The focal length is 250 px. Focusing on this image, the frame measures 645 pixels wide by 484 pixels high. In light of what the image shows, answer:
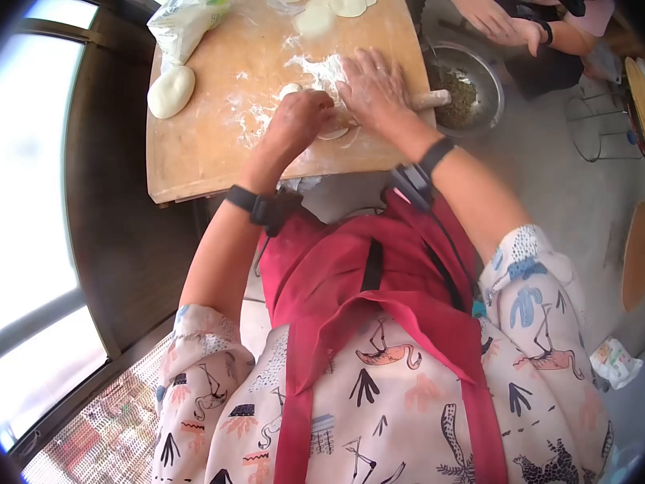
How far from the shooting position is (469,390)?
0.138 meters

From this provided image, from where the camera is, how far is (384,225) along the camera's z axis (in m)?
0.474

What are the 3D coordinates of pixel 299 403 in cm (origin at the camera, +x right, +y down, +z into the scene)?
(-1.8, 12.3, 16.0)

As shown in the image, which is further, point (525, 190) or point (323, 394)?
point (525, 190)

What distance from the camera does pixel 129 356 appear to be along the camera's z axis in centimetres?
51.5

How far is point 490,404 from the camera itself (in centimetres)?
11.8

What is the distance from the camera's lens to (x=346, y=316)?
0.251 meters

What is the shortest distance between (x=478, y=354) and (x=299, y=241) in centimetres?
38.5

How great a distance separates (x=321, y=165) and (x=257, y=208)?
6.53 inches

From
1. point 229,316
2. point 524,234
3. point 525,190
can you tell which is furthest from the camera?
point 525,190

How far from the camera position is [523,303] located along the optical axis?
15.8 cm

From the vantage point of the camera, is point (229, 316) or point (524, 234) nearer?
point (524, 234)

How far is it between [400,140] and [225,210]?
231 millimetres

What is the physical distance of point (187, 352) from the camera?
0.194 metres

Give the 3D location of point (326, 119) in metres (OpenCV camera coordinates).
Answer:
(0.006, -0.188, 0.348)

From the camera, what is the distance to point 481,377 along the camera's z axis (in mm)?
144

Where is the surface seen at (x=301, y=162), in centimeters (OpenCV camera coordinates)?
(-3.5, -13.2, 39.7)

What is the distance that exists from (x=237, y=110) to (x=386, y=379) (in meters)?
0.471

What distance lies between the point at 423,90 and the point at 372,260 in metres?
0.301

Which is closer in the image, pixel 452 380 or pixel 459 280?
pixel 452 380

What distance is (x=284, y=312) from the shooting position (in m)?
0.415

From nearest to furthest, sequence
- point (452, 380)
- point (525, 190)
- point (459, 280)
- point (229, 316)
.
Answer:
point (452, 380), point (229, 316), point (459, 280), point (525, 190)

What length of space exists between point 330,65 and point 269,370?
0.457 metres
